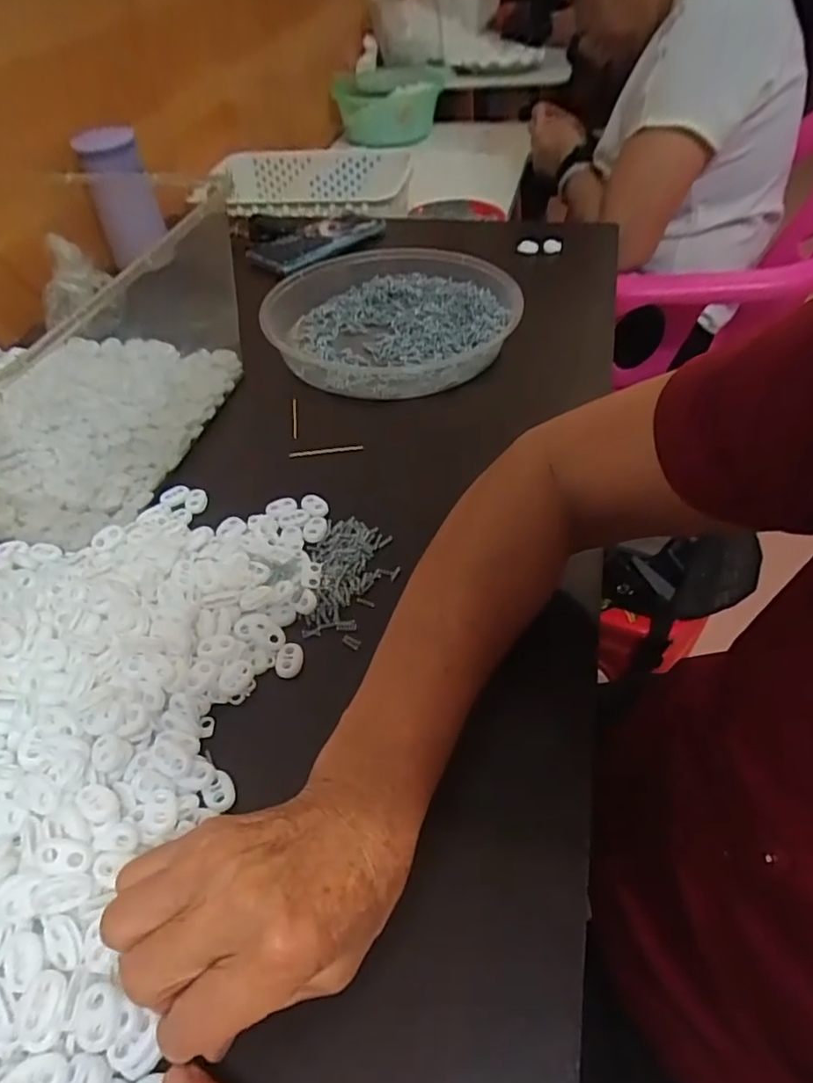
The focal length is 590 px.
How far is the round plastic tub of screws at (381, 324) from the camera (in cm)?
55.6
